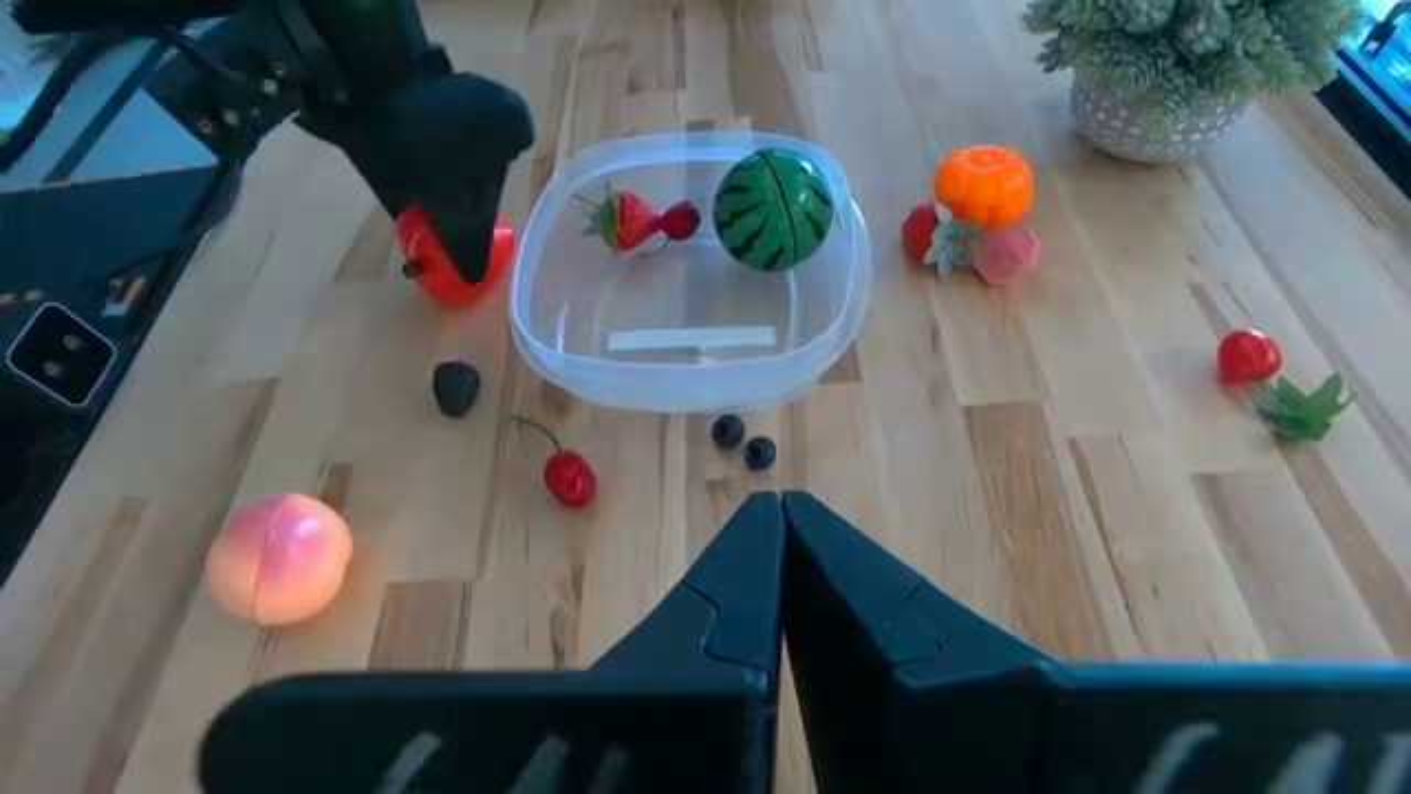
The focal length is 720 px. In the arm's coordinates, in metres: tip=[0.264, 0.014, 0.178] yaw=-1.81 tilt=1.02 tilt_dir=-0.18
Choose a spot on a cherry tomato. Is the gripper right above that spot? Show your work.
Cherry tomato: pixel (1248, 351)
Where the gripper would land: (793, 768)
Offset right in the picture: about 0.223 m
Offset up in the picture: about 0.171 m
Picture right, in the arm's axes = (cos(yaw), sin(yaw)) = (cos(-1.81), sin(-1.81)) = (-0.237, -0.972)
Picture up, in the arm's axes = (-sin(yaw), cos(yaw)) = (0.972, -0.237)
Move = offset right * picture right + offset up * picture up = 0.223 * (-0.237, -0.972) + 0.171 * (0.972, -0.237) = (0.113, -0.257) m
Target = tip + move = (0.264, 0.014) + (0.113, -0.257) = (0.377, -0.243) m
Distance to move = sqrt(0.113^2 + (-0.257)^2) = 0.281 m
Lined up (within 0.02 m)? 0.281 >= 0.02, so no
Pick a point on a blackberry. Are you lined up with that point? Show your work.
Blackberry: pixel (459, 387)
Where the gripper would land: (793, 768)
Offset right in the picture: about -0.157 m
Offset up in the picture: about 0.170 m
Picture right, in the arm's axes = (cos(yaw), sin(yaw)) = (cos(-1.81), sin(-1.81)) = (-0.237, -0.972)
Picture up, in the arm's axes = (-sin(yaw), cos(yaw)) = (0.972, -0.237)
Move = offset right * picture right + offset up * picture up = -0.157 * (-0.237, -0.972) + 0.170 * (0.972, -0.237) = (0.202, 0.112) m
Target = tip + move = (0.264, 0.014) + (0.202, 0.112) = (0.466, 0.126) m
Distance to move = sqrt(0.202^2 + 0.112^2) = 0.231 m
Lined up (within 0.02 m)? 0.231 >= 0.02, so no
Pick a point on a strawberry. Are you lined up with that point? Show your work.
Strawberry: pixel (629, 217)
Where the gripper would land: (793, 768)
Offset right in the picture: about -0.072 m
Offset up in the picture: about 0.255 m
Picture right, in the arm's axes = (cos(yaw), sin(yaw)) = (cos(-1.81), sin(-1.81)) = (-0.237, -0.972)
Picture up, in the arm's axes = (-sin(yaw), cos(yaw)) = (0.972, -0.237)
Move = offset right * picture right + offset up * picture up = -0.072 * (-0.237, -0.972) + 0.255 * (0.972, -0.237) = (0.265, 0.010) m
Target = tip + move = (0.264, 0.014) + (0.265, 0.010) = (0.529, 0.024) m
Distance to move = sqrt(0.265^2 + 0.010^2) = 0.265 m
Lined up (within 0.02 m)? 0.265 >= 0.02, so no
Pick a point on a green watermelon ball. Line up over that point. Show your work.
Green watermelon ball: pixel (777, 208)
Where the gripper would land: (793, 768)
Offset right in the picture: about 0.005 m (measured in the arm's xy plane; from this camera angle, the point appears left of the landing spot)
Offset up in the picture: about 0.231 m
Picture right, in the arm's axes = (cos(yaw), sin(yaw)) = (cos(-1.81), sin(-1.81)) = (-0.237, -0.972)
Picture up, in the arm's axes = (-sin(yaw), cos(yaw)) = (0.972, -0.237)
Move = offset right * picture right + offset up * picture up = 0.005 * (-0.237, -0.972) + 0.231 * (0.972, -0.237) = (0.223, -0.060) m
Target = tip + move = (0.264, 0.014) + (0.223, -0.060) = (0.487, -0.046) m
Distance to move = sqrt(0.223^2 + (-0.060)^2) = 0.231 m
Already lined up (within 0.02 m)? 0.231 >= 0.02, so no
